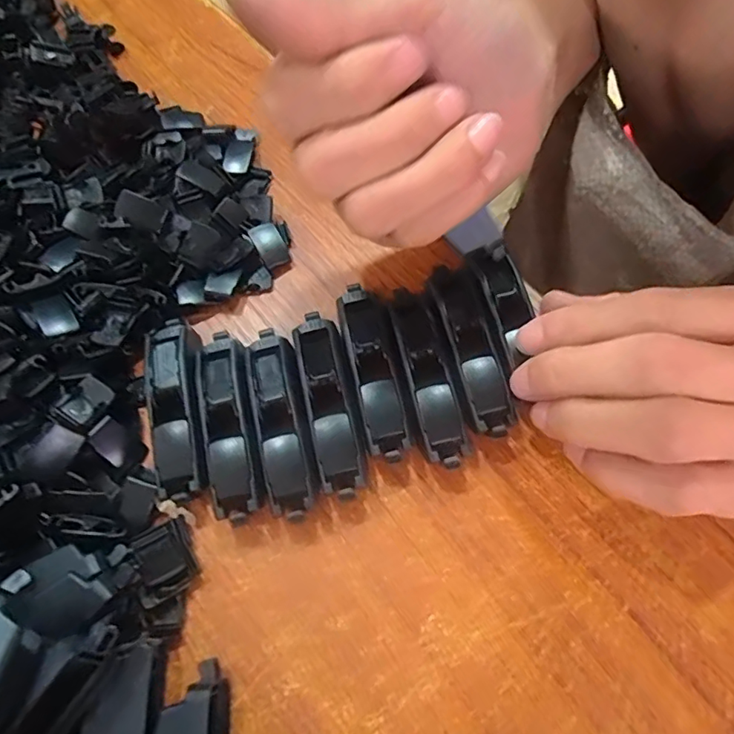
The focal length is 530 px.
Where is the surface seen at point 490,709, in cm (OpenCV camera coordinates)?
(3.7, 10.4, 15.8)

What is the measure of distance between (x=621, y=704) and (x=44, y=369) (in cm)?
22.2

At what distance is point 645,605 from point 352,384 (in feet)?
0.391

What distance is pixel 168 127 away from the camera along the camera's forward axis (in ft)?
0.868

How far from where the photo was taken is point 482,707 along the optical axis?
0.519 feet

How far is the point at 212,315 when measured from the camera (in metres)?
0.224

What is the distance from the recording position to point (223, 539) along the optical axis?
0.606 feet

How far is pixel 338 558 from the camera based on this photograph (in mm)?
180

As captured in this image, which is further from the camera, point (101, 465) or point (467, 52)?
point (101, 465)

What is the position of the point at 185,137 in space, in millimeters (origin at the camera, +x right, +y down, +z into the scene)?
(-87, -110, 257)

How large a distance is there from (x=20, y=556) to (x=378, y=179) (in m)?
0.168

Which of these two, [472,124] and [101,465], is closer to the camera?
[472,124]

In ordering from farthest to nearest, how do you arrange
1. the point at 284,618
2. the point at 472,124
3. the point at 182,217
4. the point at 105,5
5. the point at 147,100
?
the point at 105,5
the point at 147,100
the point at 182,217
the point at 284,618
the point at 472,124

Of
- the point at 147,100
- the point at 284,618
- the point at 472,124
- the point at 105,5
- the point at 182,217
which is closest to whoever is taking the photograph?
the point at 472,124

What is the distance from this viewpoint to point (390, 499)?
187 mm

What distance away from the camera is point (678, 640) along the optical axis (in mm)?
161

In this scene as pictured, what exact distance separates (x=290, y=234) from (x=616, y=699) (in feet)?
0.688

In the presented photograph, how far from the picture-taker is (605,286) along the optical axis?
0.356 m

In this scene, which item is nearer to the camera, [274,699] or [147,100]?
[274,699]

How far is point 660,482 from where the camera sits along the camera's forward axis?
0.456 feet

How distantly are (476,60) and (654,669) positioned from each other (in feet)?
0.630

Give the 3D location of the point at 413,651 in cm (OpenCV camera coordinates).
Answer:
(1.5, 9.1, 16.6)

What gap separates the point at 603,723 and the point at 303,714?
0.294 ft
